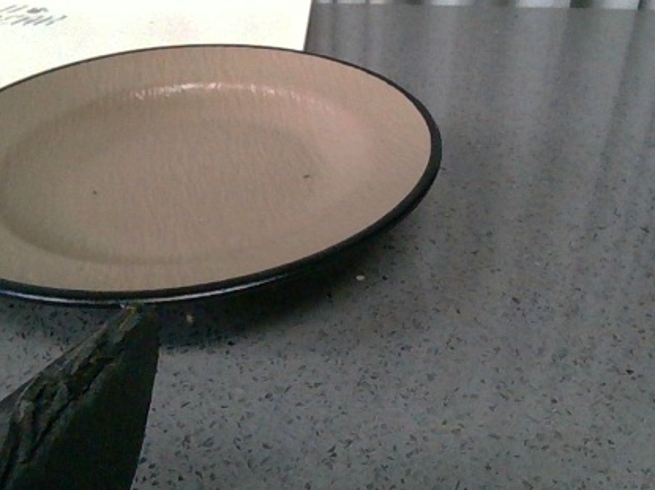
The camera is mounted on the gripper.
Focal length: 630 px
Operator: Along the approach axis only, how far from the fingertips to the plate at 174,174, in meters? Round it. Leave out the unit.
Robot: 0.19
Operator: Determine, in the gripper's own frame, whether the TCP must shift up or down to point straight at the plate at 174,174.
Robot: down
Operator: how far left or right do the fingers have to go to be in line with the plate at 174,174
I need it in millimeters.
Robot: left by 93
